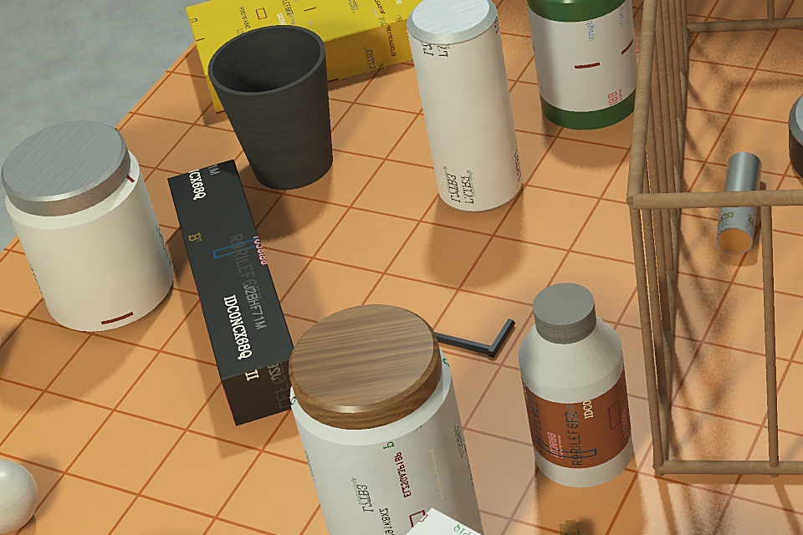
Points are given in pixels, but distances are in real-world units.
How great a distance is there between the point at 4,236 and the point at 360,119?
3.909ft

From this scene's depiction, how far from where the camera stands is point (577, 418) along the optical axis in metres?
0.86

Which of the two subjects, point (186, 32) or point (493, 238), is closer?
point (493, 238)

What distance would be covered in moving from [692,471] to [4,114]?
176.5 centimetres

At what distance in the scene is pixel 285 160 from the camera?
3.607ft

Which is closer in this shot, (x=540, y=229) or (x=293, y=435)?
(x=293, y=435)

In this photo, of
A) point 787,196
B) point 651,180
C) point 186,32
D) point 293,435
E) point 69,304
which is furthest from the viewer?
point 186,32

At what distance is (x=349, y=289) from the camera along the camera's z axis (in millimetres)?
1037

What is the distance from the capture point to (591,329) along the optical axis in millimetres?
842

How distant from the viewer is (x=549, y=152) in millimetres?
1104

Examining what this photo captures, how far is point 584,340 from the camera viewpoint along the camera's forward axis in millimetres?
841

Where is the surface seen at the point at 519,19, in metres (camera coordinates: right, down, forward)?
(0.083, -0.176, 1.223)

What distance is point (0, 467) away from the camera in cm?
91.8

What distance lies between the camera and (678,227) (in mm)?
1023

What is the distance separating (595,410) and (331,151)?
339 mm

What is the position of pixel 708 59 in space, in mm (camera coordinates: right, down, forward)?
(205, -138, 1151)

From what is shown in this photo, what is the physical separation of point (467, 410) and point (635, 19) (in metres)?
0.38
